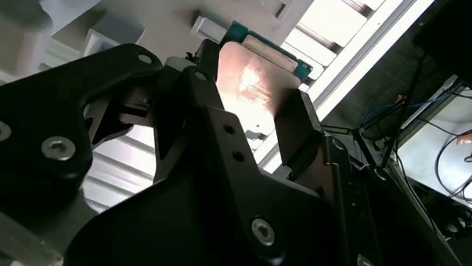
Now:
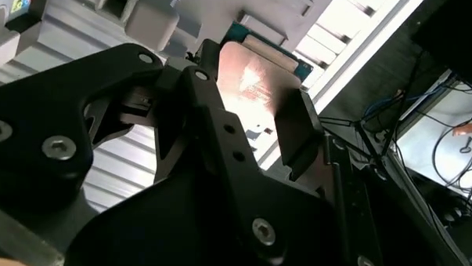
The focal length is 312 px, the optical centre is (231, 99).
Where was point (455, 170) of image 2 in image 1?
[460, 180]
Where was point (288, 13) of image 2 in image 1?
[257, 14]
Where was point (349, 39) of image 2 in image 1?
[340, 48]
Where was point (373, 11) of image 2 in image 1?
[372, 11]
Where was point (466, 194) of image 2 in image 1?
[471, 205]
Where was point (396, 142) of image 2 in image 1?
[397, 151]
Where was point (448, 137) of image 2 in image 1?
[453, 146]
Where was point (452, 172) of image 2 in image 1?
[456, 182]
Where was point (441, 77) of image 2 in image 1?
[446, 83]
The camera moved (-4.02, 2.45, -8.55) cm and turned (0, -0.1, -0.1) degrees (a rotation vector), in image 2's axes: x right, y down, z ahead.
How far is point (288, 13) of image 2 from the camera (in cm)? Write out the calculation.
Same point in image 1: (257, 14)
Lens distortion: small
Without the rotation = (257, 14) rotated by (0, 0.1, 0.1) degrees = (258, 14)
Shift in x = 258 - 288 = -30 px
Pixels from centre = 258 - 231 = 27 px
Depth = (focal length * move right - pixels from centre * move ahead) / shift = (312 * (-4.02) - 27 * (-8.55)) / (-30) = (-1254.24 - (-230.85)) / (-30) = -1023.39 / (-30) = 34.1 cm
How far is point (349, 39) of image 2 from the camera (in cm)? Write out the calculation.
Same point in image 1: (340, 48)
Lens distortion: small
Without the rotation = (340, 48) rotated by (0, 0.1, 0.1) degrees = (341, 48)
Shift in y = 48 - 39 = 9 px, too small to triangulate
Depth ≈ 36.8 cm
